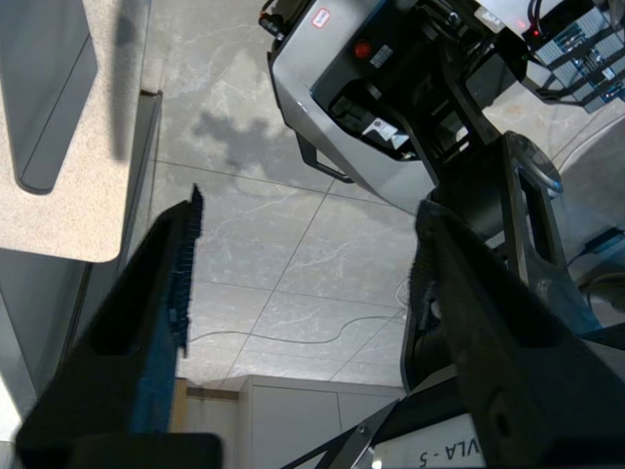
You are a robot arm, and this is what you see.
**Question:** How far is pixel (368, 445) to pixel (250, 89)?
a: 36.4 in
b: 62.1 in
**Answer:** a

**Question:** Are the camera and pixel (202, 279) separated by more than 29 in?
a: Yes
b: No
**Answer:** a

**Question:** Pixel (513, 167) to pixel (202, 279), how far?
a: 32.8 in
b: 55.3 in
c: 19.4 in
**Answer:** b

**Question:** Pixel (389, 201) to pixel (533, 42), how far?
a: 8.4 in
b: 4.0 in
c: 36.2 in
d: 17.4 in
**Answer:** d

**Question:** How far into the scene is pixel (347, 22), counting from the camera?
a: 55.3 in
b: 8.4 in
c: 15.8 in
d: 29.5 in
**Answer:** d

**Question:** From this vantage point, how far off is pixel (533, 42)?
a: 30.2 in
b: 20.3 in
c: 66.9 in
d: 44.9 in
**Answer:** a

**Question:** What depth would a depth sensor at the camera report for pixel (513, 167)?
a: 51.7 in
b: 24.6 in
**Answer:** b

